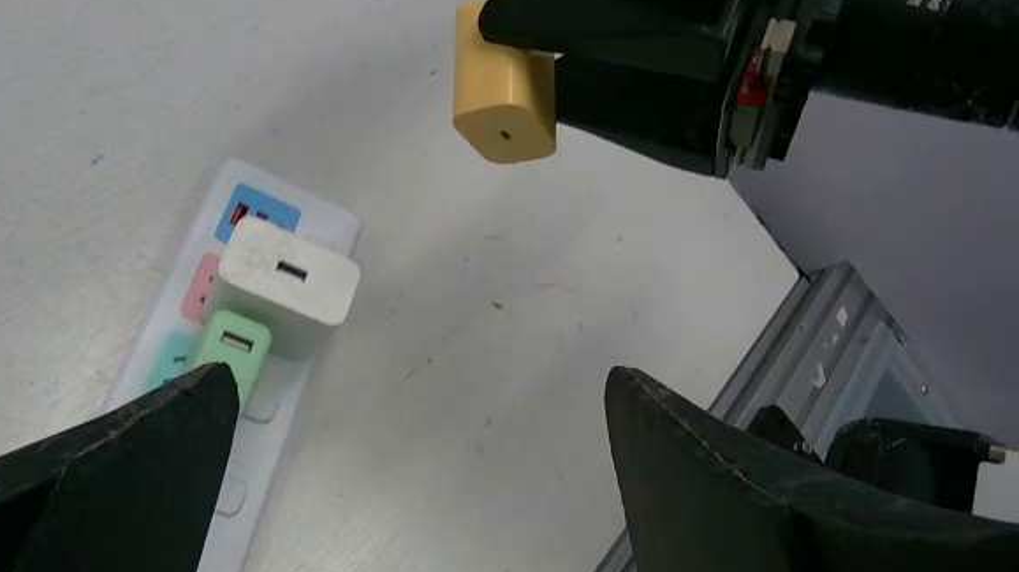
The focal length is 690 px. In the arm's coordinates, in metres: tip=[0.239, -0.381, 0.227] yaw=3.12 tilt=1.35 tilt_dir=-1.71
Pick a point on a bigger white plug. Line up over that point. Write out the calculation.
Bigger white plug: at (282, 280)
Where the gripper would land: (231, 496)
Offset right in the picture ≈ -0.003 m
Offset up in the picture ≈ 0.076 m
Picture right, in the arm's axes = (cos(yaw), sin(yaw)) = (cos(3.12), sin(3.12)) = (-1.000, 0.022)
Picture up, in the arm's axes = (-sin(yaw), cos(yaw)) = (-0.022, -1.000)
Move = offset right × picture right + offset up × picture up = -0.003 × (-1.000, 0.022) + 0.076 × (-0.022, -1.000) = (0.001, -0.076) m
Target = tip + move = (0.239, -0.381) + (0.001, -0.076) = (0.240, -0.457) m
Length of the move = √(0.001² + (-0.076)²) = 0.076 m
Lined up before moving (within 0.02 m)? 0.076 ≥ 0.02, so no
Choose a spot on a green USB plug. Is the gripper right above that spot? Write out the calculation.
Green USB plug: at (238, 342)
Where the gripper would land: (231, 496)
Offset right in the picture ≈ -0.014 m
Offset up in the picture ≈ 0.052 m
Picture right, in the arm's axes = (cos(yaw), sin(yaw)) = (cos(3.12), sin(3.12)) = (-1.000, 0.022)
Picture up, in the arm's axes = (-sin(yaw), cos(yaw)) = (-0.022, -1.000)
Move = offset right × picture right + offset up × picture up = -0.014 × (-1.000, 0.022) + 0.052 × (-0.022, -1.000) = (0.013, -0.052) m
Target = tip + move = (0.239, -0.381) + (0.013, -0.052) = (0.252, -0.433) m
Length of the move = √(0.013² + (-0.052)²) = 0.054 m
Lined up (within 0.02 m)? 0.054 ≥ 0.02, so no
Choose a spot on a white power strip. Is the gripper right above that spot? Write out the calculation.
White power strip: at (247, 190)
Where the gripper would land: (231, 496)
Offset right in the picture ≈ -0.013 m (as if seen from straight overhead; perspective puts the point's pixel right of the landing spot)
Offset up in the picture ≈ 0.147 m
Picture right, in the arm's axes = (cos(yaw), sin(yaw)) = (cos(3.12), sin(3.12)) = (-1.000, 0.022)
Picture up, in the arm's axes = (-sin(yaw), cos(yaw)) = (-0.022, -1.000)
Move = offset right × picture right + offset up × picture up = -0.013 × (-1.000, 0.022) + 0.147 × (-0.022, -1.000) = (0.010, -0.147) m
Target = tip + move = (0.239, -0.381) + (0.010, -0.147) = (0.249, -0.528) m
Length of the move = √(0.010² + (-0.147)²) = 0.147 m
Lined up (within 0.02 m)? 0.147 ≥ 0.02, so no
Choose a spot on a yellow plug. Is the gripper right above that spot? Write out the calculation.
Yellow plug: at (504, 113)
Where the gripper would land: (231, 496)
Offset right in the picture ≈ 0.038 m
Offset up in the picture ≈ 0.102 m
Picture right, in the arm's axes = (cos(yaw), sin(yaw)) = (cos(3.12), sin(3.12)) = (-1.000, 0.022)
Picture up, in the arm's axes = (-sin(yaw), cos(yaw)) = (-0.022, -1.000)
Move = offset right × picture right + offset up × picture up = 0.038 × (-1.000, 0.022) + 0.102 × (-0.022, -1.000) = (-0.040, -0.101) m
Target = tip + move = (0.239, -0.381) + (-0.040, -0.101) = (0.199, -0.482) m
Length of the move = √((-0.040)² + (-0.101)²) = 0.109 m
Lined up (within 0.02 m)? 0.109 ≥ 0.02, so no
